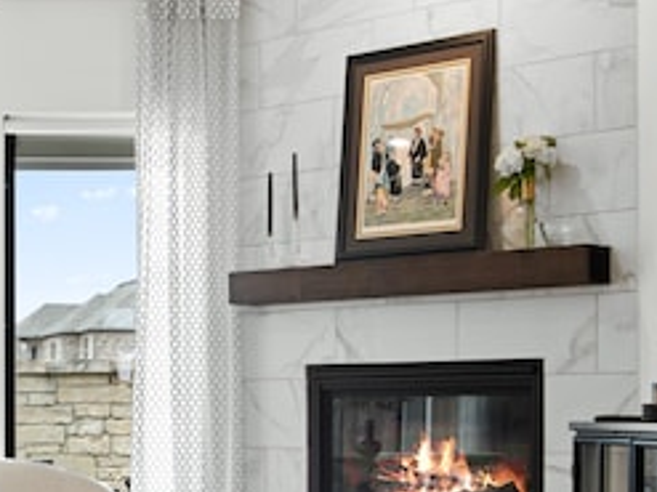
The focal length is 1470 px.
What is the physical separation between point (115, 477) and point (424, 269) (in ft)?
5.83

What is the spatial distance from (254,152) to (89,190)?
0.78 meters

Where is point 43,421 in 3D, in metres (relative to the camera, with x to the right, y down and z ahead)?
(-1.25, 0.77, 6.39)

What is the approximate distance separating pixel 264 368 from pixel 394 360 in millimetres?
623

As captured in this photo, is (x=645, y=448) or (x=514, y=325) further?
(x=514, y=325)

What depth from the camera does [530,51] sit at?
5725 millimetres

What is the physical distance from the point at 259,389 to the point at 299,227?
0.71 meters

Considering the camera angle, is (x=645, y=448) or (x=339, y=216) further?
(x=339, y=216)

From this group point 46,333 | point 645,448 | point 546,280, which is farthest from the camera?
point 46,333

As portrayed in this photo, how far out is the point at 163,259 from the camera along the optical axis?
6228 mm

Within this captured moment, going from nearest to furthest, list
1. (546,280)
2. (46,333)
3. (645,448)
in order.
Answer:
(645,448)
(546,280)
(46,333)

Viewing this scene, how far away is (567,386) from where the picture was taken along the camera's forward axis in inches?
218

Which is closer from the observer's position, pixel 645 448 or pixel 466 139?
pixel 645 448

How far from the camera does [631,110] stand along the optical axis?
18.0 feet

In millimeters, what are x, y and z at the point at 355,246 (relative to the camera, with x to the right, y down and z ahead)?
(103, 1, 5984)

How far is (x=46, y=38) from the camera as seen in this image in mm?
6409

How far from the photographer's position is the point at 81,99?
6.41 metres

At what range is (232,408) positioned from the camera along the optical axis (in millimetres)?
6184

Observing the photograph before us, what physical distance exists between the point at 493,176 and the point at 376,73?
0.70m

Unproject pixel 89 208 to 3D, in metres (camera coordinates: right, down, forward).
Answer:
(-1.07, -0.17, 6.55)

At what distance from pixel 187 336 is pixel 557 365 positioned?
5.13 feet

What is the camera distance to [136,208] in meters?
6.28

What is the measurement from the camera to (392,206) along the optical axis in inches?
233
